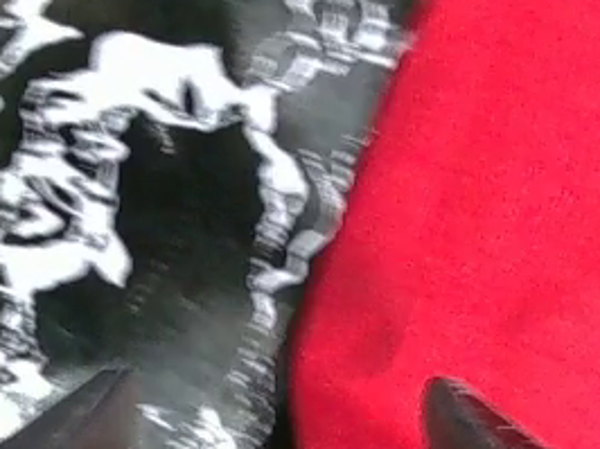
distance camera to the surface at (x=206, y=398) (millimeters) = 164
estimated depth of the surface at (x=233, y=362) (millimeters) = 163
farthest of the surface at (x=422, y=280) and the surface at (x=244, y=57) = surface at (x=422, y=280)
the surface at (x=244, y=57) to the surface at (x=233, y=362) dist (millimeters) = 56
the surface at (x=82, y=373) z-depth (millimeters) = 155
